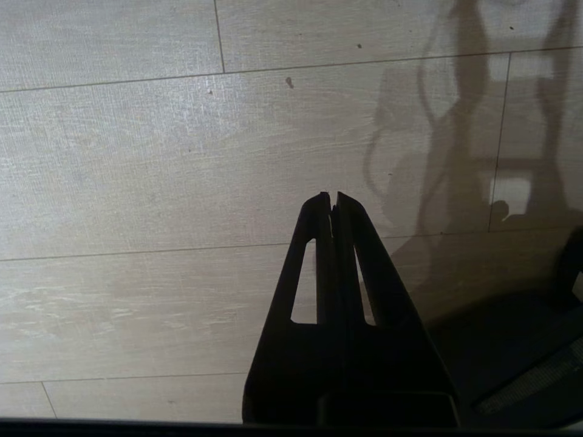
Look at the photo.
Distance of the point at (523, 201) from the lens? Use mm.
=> around 441 millimeters
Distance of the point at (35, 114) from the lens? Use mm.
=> around 422 millimeters
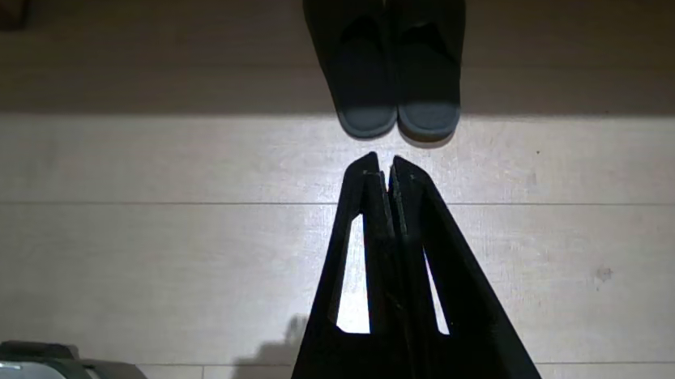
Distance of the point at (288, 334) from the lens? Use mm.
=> around 620 millimeters
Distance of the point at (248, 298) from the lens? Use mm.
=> around 634 millimeters
